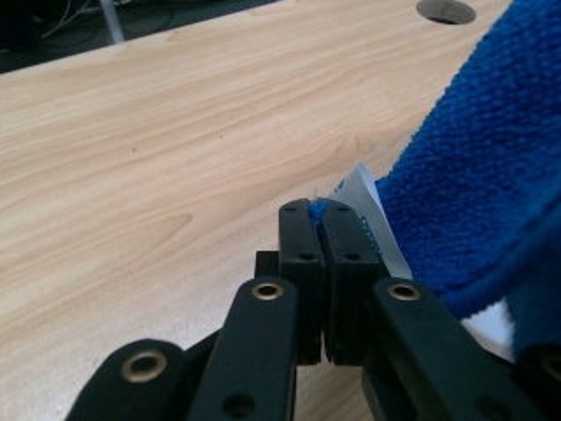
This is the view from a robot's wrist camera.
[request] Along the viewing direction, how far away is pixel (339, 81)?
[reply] 256 mm
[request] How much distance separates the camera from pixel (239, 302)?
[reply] 68 mm
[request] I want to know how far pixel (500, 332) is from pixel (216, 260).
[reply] 121 mm
